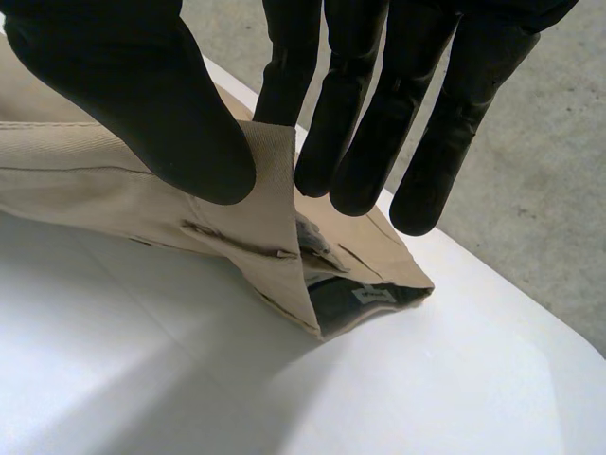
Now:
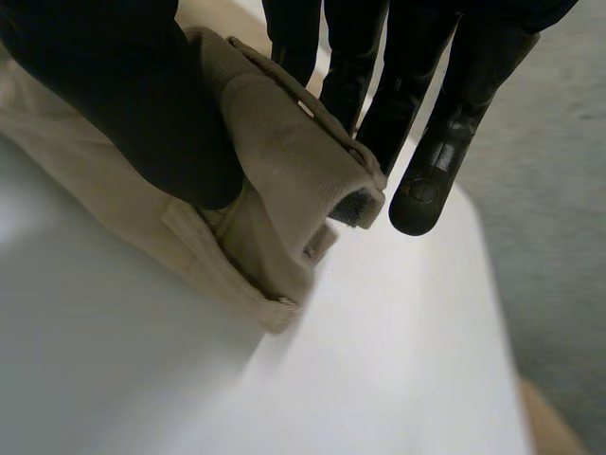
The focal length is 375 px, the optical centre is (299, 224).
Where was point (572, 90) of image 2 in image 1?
out of view
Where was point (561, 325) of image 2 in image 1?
out of view
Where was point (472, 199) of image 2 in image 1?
[600, 347]
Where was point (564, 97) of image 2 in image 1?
out of view
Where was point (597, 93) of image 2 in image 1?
out of view
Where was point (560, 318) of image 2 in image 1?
out of view
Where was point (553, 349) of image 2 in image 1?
out of view
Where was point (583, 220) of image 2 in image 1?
out of view
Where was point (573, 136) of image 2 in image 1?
out of view
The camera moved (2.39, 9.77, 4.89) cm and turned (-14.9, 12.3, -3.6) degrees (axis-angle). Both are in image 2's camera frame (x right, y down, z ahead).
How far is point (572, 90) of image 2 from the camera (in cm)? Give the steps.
Match in image 1: out of view, so can't triangulate
Estimated depth ≈ 55.3 cm
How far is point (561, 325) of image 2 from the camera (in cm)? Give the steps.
Match in image 1: out of view, so can't triangulate
Estimated depth ≈ 73.0 cm
